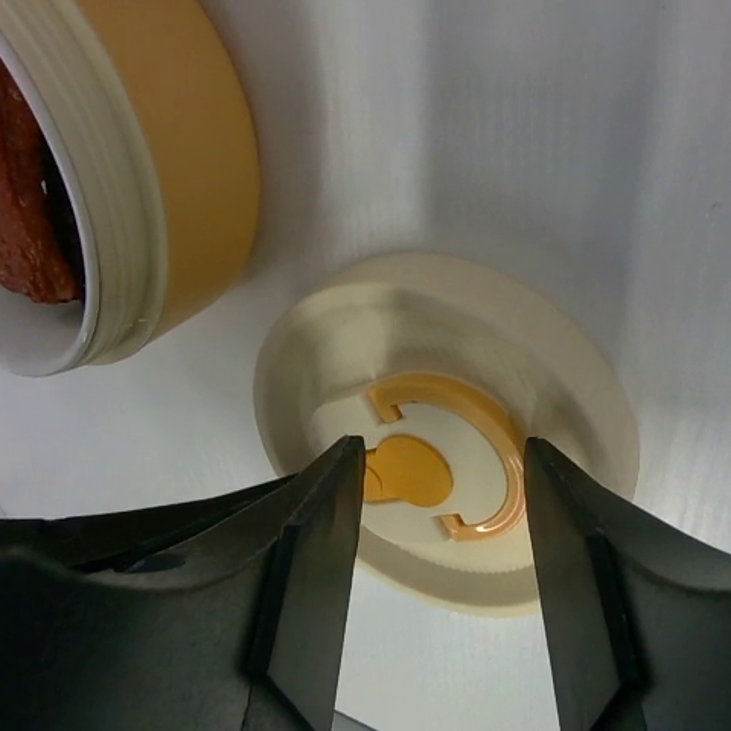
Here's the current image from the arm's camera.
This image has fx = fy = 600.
[request] If this image were rotated a full 360 degrees, on which side of the lid near <428, 320> would the food near <9, 168> be, right or left?
[reply] left
[request] Which side edge of the image, left or right, would the food near <9, 168> reach if pushed sideways along the longest route out?
[reply] right
[request] Which half of a mirrored copy of this photo contains the part of the lunch box near <185, 137>, left or right?
[reply] right
[request] If you cut the photo in half but wanted to keep the part of the lunch box near <185, 137>, which half would you throw away, left or right?
[reply] right
